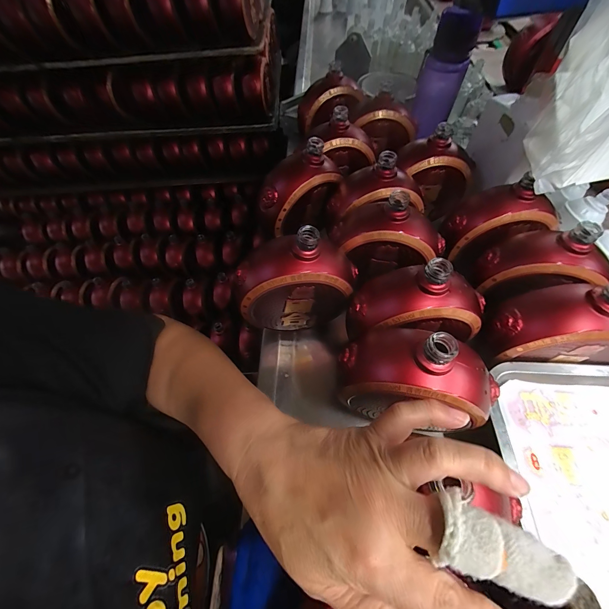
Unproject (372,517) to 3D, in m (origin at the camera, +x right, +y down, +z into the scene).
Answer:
(0.033, 0.103, 0.139)

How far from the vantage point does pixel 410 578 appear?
0.133 metres

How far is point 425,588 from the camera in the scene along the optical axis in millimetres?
133

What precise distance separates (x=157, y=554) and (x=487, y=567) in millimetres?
206

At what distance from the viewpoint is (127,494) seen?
0.202 meters

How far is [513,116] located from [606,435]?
15.60 inches

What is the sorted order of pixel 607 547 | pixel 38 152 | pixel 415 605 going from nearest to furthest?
pixel 415 605, pixel 607 547, pixel 38 152

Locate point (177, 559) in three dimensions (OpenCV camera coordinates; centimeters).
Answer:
(-9.3, 18.8, 21.1)

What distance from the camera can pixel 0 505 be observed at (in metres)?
0.141

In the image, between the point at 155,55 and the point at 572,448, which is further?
the point at 155,55

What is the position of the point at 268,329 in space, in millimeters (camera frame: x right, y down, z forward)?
(-49, 34, 385)

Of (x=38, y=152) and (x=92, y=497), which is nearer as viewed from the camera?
(x=92, y=497)

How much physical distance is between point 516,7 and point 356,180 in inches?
9.10

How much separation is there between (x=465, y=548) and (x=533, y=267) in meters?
0.291

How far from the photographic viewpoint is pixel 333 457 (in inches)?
6.56

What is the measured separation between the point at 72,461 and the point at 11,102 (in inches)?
45.34

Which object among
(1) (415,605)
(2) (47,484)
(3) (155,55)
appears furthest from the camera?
(3) (155,55)

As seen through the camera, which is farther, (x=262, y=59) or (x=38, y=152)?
(x=38, y=152)

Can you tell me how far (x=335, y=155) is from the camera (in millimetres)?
445

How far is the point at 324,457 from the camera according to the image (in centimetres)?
16.7

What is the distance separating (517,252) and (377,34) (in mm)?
834

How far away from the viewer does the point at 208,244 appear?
894mm

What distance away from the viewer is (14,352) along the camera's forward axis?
170 millimetres
